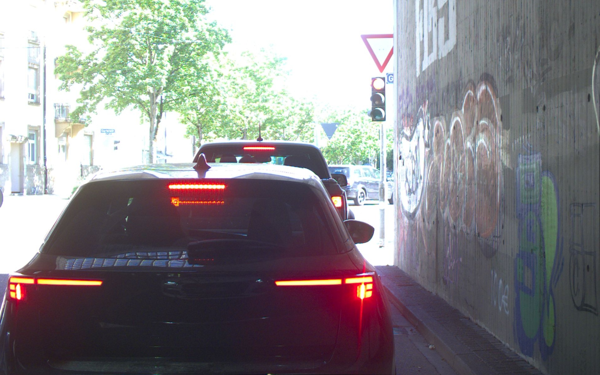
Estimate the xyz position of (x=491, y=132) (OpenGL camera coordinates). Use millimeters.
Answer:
(1696, 445, -9374)

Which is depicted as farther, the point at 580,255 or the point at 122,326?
the point at 580,255

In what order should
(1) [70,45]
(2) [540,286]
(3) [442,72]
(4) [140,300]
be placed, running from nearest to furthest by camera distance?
1. (4) [140,300]
2. (2) [540,286]
3. (3) [442,72]
4. (1) [70,45]

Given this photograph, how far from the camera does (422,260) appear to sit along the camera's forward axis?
13719mm

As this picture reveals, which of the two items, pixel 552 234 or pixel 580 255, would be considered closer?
pixel 580 255

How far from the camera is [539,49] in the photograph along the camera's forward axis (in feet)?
25.1

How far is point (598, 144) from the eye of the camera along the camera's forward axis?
20.5 feet

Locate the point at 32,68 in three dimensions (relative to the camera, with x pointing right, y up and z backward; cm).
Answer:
(-1436, 620, -5781)

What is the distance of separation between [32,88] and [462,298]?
50.2 metres

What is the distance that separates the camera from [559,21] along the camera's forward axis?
712 centimetres

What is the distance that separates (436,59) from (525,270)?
5.02 m

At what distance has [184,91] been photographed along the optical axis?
59564mm

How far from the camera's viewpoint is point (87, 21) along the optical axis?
64.1 metres

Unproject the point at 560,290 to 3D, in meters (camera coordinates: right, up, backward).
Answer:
(1.74, -0.70, -7.10)

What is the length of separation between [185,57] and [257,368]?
55.9 metres

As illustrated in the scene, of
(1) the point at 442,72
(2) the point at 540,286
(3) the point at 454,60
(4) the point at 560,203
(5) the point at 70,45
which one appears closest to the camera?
(4) the point at 560,203

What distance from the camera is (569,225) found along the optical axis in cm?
689

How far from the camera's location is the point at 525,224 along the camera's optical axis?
8.14 meters

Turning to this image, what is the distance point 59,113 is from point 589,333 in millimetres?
56956

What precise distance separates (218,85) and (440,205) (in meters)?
47.5

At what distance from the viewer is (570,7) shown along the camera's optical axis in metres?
6.89

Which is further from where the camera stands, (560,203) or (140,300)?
(560,203)

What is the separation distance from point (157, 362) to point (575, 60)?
3.72 metres
